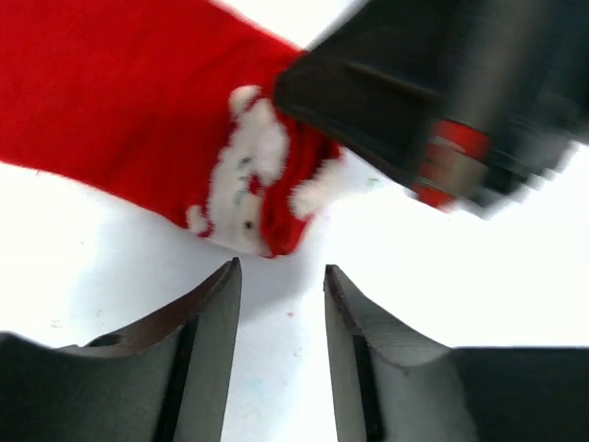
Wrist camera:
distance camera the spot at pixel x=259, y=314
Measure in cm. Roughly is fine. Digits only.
18

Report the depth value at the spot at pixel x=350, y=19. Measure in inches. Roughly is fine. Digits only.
5

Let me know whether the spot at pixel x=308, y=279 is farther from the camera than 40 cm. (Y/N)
N

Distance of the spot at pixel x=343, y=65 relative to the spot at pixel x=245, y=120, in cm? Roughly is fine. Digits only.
5

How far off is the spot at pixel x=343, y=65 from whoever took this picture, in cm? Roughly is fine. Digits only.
12

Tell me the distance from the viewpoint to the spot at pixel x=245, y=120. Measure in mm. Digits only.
152

